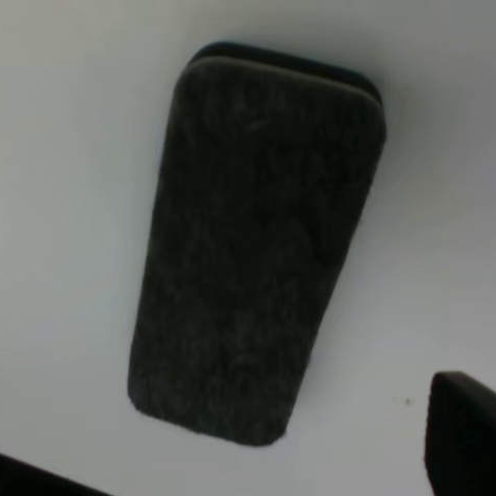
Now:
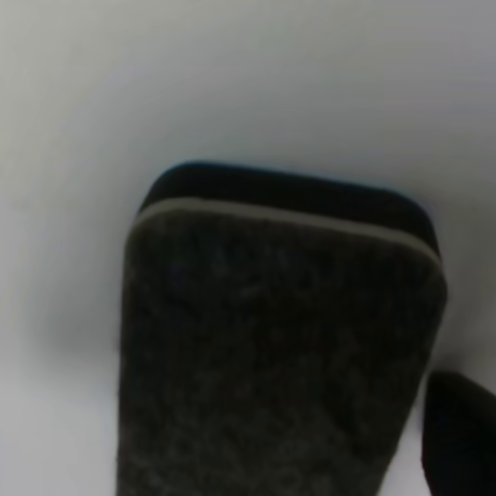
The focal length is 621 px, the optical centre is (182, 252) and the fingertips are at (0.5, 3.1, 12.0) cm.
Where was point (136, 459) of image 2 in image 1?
[160, 268]
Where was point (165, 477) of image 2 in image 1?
[179, 286]
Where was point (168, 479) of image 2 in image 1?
[181, 288]
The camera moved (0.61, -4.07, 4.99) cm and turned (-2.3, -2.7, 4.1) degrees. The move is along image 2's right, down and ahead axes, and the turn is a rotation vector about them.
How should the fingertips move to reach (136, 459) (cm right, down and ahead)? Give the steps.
Match in image 1: (160, 268)
Lens distortion: small
With the camera's turn undone = (160, 268) rotated by (2.3, 2.7, -4.1) degrees = (190, 244)
Disparity in y = 244 - 459 = -215 px
Pixels from centre = 244 - 252 = -8 px
Depth = (focal length * move down - pixels from centre * move ahead) / disparity = (621 * (-4.07) - (-8) * 4.99) / (-215) = (-2527.47 - (-39.92)) / (-215) = -2487.55 / (-215) = 11.6 cm
Right of the camera = (x - centre x) * depth / focal length = (136 - 182) * 11.6 / 621 = -0.9 cm
Down from the camera = (y - centre y) * depth / focal length = (459 - 252) * 11.6 / 621 = 3.9 cm
From the fingertips = (right, down, depth) - fingertips = (-0.9, 3.9, 11.6) - (0.5, 3.1, 12.0) = (-1.4, 0.8, -0.4) cm
Would the fingertips close on that exact spot? yes
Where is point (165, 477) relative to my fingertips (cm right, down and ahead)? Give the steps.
Match in image 1: (179, 286)
Lens distortion: small
With the camera's turn undone = (179, 286) rotated by (2.3, 2.7, -4.1) degrees = (210, 260)
Disparity in y = 260 - 477 = -217 px
Pixels from centre = 260 - 252 = 8 px
Depth = (focal length * move down - pixels from centre * move ahead) / disparity = (621 * (-4.07) - 8 * 4.99) / (-217) = (-2527.47 - 39.92) / (-217) = -2567.39 / (-217) = 11.8 cm
Right of the camera = (x - centre x) * depth / focal length = (165 - 182) * 11.8 / 621 = -0.3 cm
Down from the camera = (y - centre y) * depth / focal length = (477 - 252) * 11.8 / 621 = 4.3 cm
From the fingertips = (right, down, depth) - fingertips = (-0.3, 4.3, 11.8) - (0.5, 3.1, 12.0) = (-0.8, 1.2, -0.2) cm
Would the fingertips close on that exact spot? maybe
